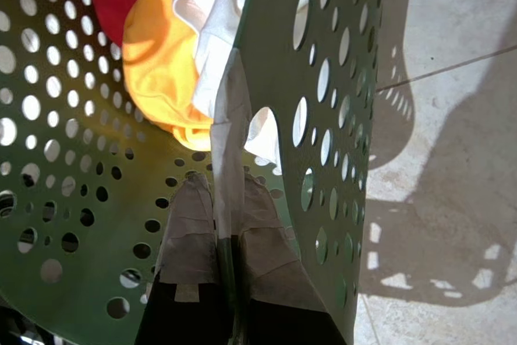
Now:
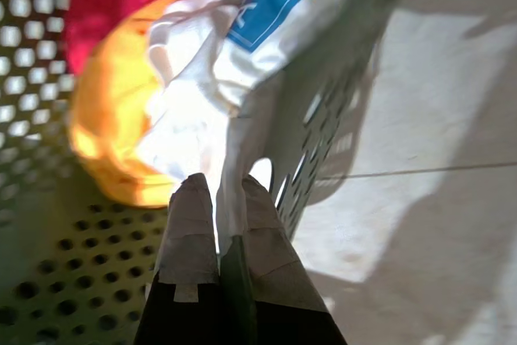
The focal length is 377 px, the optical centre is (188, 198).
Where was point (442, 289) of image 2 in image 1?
[494, 193]
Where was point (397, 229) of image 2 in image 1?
[438, 138]
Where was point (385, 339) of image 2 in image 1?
[443, 256]
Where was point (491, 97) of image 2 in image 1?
out of view
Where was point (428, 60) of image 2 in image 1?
out of view
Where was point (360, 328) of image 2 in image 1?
[415, 248]
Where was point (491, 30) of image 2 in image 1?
out of view
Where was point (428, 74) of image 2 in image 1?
out of view
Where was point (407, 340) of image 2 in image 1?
[466, 254]
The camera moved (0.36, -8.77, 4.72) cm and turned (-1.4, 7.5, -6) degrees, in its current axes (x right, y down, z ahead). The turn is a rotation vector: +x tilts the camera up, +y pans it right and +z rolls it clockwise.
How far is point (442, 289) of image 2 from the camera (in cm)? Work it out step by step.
Match in image 1: (494, 193)
Lens distortion: small
Corrected for the turn = (494, 193) rotated by (1.4, -7.5, 6) degrees = (419, 211)
Shift in y = 211 - 289 = -78 px
Pixels from centre = 211 - 198 = 13 px
Depth = (focal length × move down - pixels from centre × move ahead) / shift = (377 × (-8.77) - 13 × 4.72) / (-78) = (-3306.29 - 61.36) / (-78) = -3367.65 / (-78) = 43.2 cm
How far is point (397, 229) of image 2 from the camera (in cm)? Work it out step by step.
Match in image 1: (438, 138)
Lens distortion: small
Corrected for the turn = (438, 138) rotated by (1.4, -7.5, 6) degrees = (378, 155)
Shift in y = 155 - 229 = -74 px
Pixels from centre = 155 - 198 = -43 px
Depth = (focal length × move down - pixels from centre × move ahead) / shift = (377 × (-8.77) - (-43) × 4.72) / (-74) = (-3306.29 - (-202.96)) / (-74) = -3103.33 / (-74) = 41.9 cm
